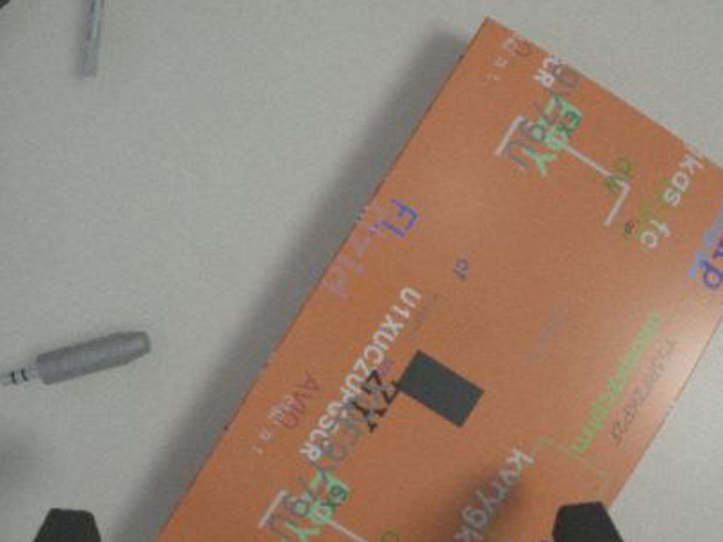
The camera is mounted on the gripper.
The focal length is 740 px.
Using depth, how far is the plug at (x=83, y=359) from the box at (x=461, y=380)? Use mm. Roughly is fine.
95
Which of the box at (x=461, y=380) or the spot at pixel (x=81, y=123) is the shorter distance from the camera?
box at (x=461, y=380)
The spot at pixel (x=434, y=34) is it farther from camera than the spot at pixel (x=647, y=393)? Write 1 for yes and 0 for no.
1
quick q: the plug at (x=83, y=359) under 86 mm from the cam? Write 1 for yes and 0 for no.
0
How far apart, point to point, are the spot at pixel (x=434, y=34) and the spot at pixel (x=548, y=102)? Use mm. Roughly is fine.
41
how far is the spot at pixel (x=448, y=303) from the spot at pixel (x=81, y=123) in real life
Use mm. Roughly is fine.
111
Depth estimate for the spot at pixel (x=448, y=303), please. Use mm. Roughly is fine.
165
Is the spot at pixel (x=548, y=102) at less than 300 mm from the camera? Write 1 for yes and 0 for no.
1
